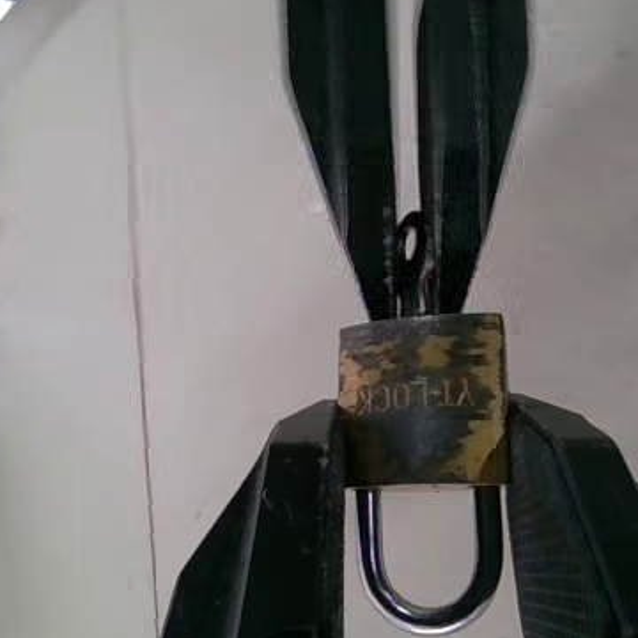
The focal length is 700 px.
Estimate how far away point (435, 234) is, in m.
0.104
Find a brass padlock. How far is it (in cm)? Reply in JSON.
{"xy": [422, 399], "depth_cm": 9.4}
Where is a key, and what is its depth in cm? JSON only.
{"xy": [408, 257], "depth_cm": 10.6}
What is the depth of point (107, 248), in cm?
33.2
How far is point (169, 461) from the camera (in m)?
0.248
